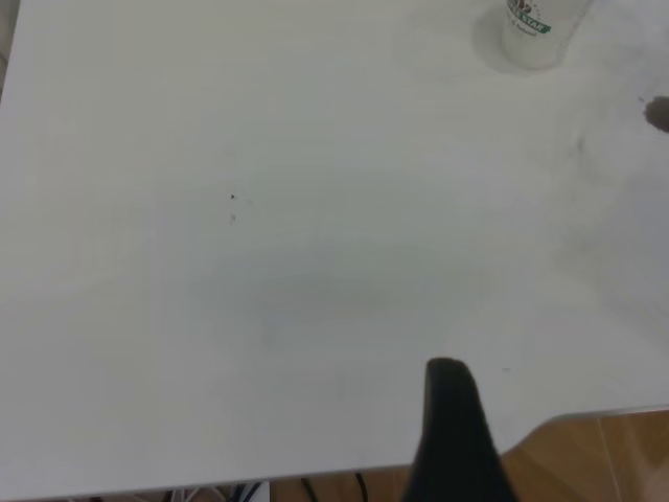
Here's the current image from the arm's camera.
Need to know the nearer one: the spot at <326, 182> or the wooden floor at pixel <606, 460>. The spot at <326, 182>
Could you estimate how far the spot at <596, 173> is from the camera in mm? 549 mm
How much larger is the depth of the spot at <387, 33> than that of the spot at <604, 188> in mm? 82 mm
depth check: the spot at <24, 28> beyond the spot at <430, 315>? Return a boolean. True
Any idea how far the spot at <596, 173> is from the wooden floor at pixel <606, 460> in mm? 836 mm
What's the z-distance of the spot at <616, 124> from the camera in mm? 569 mm
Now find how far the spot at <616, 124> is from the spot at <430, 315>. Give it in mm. 246 mm
